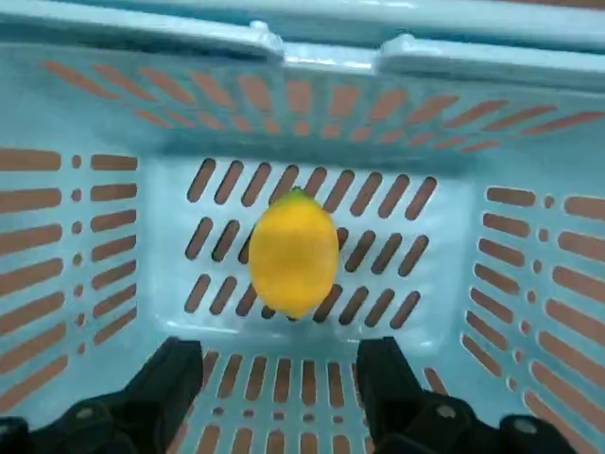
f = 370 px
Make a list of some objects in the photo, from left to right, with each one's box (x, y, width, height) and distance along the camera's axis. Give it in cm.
light blue plastic basket: [0, 0, 605, 454], 26.8 cm
yellow lemon: [249, 188, 89, 130], 24.2 cm

